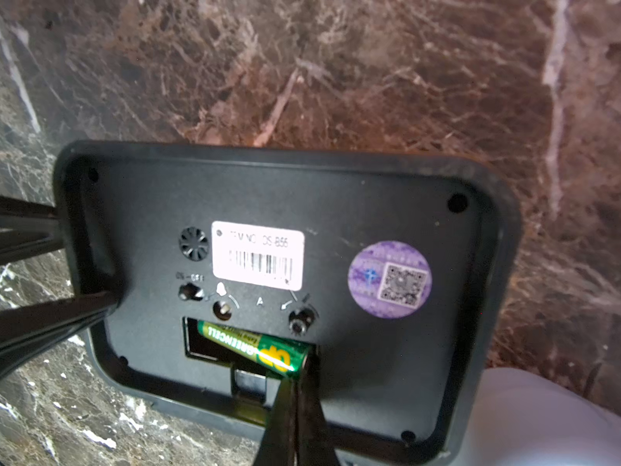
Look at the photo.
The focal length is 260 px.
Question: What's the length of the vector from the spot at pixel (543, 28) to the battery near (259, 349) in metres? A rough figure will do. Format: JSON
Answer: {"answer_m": 0.13}

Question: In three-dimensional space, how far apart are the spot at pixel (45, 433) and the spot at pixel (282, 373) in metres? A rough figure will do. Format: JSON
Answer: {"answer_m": 0.27}

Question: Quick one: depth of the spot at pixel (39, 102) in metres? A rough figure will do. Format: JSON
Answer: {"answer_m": 0.13}

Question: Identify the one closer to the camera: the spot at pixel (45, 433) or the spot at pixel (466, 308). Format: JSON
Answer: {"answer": "spot at pixel (466, 308)"}

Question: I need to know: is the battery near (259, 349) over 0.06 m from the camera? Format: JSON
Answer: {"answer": true}

